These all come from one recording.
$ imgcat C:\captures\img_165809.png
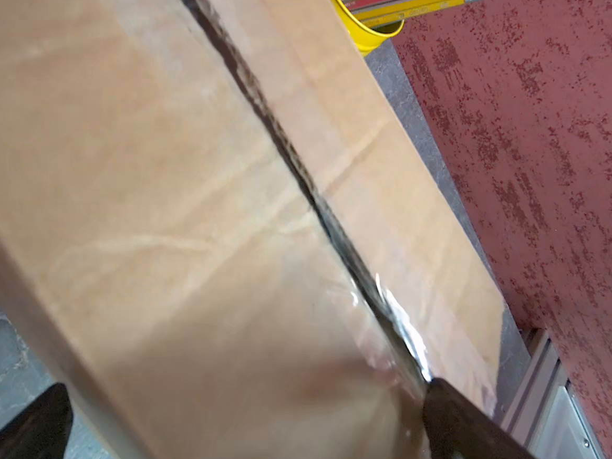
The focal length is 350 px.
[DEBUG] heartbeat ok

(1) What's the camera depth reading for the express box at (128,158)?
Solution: 6.9 centimetres
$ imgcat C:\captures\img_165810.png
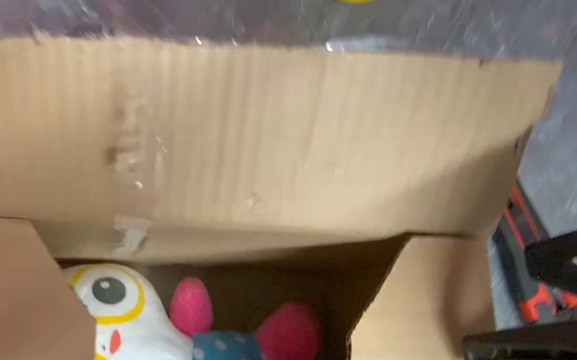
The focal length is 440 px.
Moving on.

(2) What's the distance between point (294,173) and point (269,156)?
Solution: 1.3 centimetres
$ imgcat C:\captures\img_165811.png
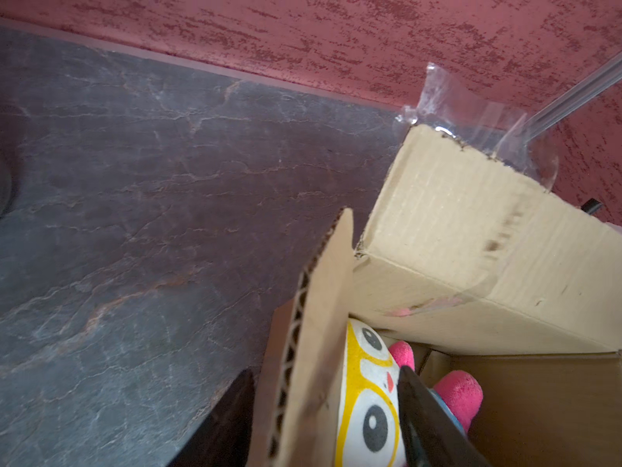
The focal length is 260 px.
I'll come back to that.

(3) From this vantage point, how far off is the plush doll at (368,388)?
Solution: 16.9 centimetres
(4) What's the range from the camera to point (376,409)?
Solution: 16.5 centimetres
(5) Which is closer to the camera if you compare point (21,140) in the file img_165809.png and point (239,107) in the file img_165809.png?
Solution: point (21,140) in the file img_165809.png
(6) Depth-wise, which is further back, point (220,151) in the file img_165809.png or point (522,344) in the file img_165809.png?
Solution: point (522,344) in the file img_165809.png
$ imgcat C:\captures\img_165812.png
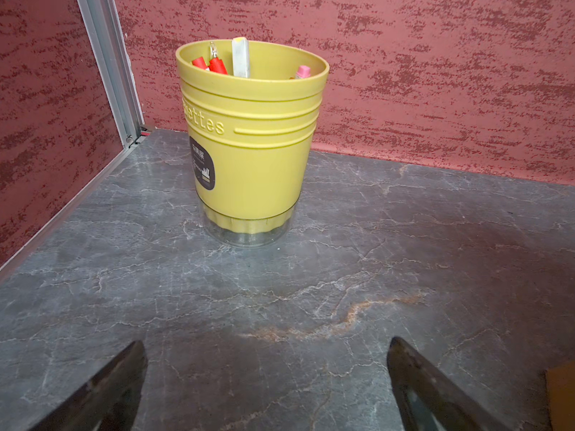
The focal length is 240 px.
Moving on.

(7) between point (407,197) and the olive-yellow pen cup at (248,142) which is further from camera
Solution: point (407,197)
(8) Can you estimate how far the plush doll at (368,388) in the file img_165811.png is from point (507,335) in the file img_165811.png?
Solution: 12.0 centimetres
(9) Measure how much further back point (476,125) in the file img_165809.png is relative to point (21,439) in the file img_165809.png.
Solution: 46.8 centimetres
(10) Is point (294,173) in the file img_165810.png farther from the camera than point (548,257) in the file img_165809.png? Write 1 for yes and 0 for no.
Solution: 0
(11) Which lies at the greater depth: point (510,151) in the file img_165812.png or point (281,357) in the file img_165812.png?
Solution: point (510,151) in the file img_165812.png
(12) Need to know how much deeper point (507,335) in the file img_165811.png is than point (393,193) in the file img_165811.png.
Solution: 7.3 centimetres
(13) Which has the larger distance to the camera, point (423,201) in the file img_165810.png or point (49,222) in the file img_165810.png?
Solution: point (423,201) in the file img_165810.png
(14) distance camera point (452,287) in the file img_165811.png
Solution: 14.2 centimetres
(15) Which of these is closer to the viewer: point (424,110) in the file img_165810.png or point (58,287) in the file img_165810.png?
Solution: point (58,287) in the file img_165810.png
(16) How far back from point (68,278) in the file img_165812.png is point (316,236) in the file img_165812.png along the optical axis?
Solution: 8.2 centimetres
